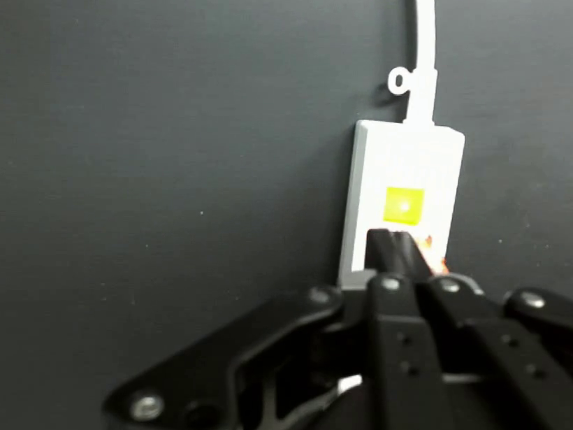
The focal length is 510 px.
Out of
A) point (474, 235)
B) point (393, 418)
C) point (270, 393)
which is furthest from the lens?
point (474, 235)

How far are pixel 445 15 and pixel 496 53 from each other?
0.119ft

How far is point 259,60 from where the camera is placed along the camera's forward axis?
278mm

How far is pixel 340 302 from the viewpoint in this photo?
0.409 feet

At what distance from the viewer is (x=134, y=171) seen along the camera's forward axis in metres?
0.292

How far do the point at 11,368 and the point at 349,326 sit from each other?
27.9 centimetres

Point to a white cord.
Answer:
(424, 15)

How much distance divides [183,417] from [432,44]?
9.46 inches

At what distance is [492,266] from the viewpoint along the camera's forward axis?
1.034 feet

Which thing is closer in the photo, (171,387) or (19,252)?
(171,387)

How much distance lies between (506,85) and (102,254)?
0.827ft

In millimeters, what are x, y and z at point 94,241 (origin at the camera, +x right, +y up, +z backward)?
(-112, -15, -302)

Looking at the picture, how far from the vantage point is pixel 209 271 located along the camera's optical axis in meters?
0.310

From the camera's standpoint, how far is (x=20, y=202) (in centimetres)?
29.4

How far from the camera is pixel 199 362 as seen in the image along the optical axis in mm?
98

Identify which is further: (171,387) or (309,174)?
(309,174)

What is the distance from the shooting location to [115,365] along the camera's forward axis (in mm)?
324

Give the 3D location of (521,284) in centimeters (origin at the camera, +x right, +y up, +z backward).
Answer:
(14.8, -4.3, -31.9)
